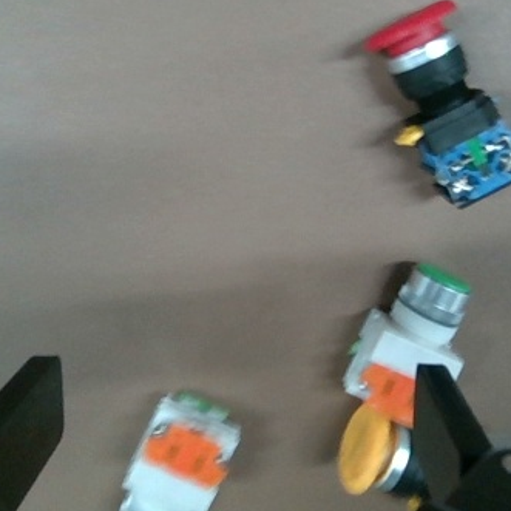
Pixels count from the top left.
Reading across the image the way English is read, which one comes earlier, the red-capped switch at 445,102 or the yellow-capped switch at 368,454? Return JSON.
Answer:
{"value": "the yellow-capped switch"}
If you swept your eyes down from the top edge of the picture, which of the yellow-capped switch at 368,454 or the green-capped white switch at 411,343 would you come to first? Return JSON.
Answer:
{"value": "the green-capped white switch"}
If the aim is to nudge the red-capped switch at 445,102 so it ends up nearer the yellow-capped switch at 368,454, should the gripper contact the red-capped switch at 445,102 on its left or right side from the camera's perspective? Return JSON.
Answer:
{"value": "right"}
If the image is read out row by row starting from the top, is the green-capped white switch at 411,343 reached before the yellow-capped switch at 368,454? Return JSON.
Answer:
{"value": "yes"}
